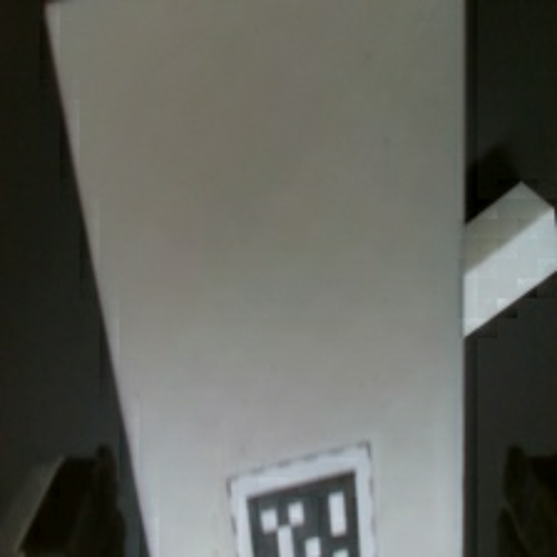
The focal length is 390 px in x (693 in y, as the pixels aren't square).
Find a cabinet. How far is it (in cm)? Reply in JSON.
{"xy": [274, 249], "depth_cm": 6.0}
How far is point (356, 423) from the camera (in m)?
0.068
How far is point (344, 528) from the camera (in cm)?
7.3
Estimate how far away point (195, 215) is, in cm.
6.0
